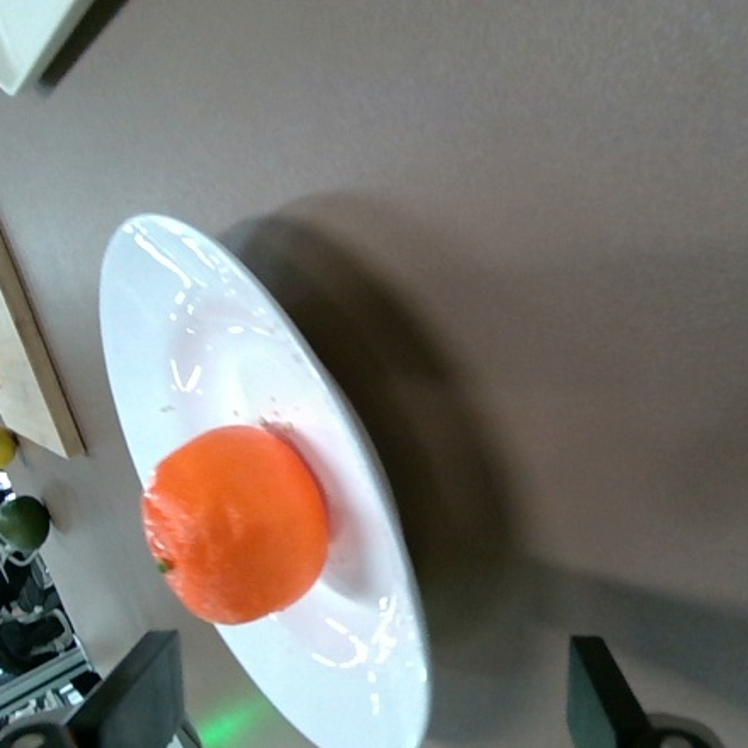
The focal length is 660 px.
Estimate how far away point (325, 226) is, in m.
0.201
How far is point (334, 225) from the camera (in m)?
0.198
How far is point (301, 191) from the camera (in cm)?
20.5
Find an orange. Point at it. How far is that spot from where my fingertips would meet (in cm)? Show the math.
Where the fingertips would meet: pixel (380, 650), depth ≈ 16.4 cm
Orange: pixel (233, 505), depth ≈ 22.7 cm
Forward = object depth − fingertip depth = 22.7 − 16.4 = 6.3 cm
Right of the fingertips ≈ -5.5 cm
Down from the fingertips ≈ -2.7 cm
Straight-line distance = √(forward² + right² + down²) = √(6.3² + (-5.5)² + (-2.7)²) = 8.8 cm
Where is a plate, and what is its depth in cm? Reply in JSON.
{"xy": [203, 352], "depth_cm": 27.4}
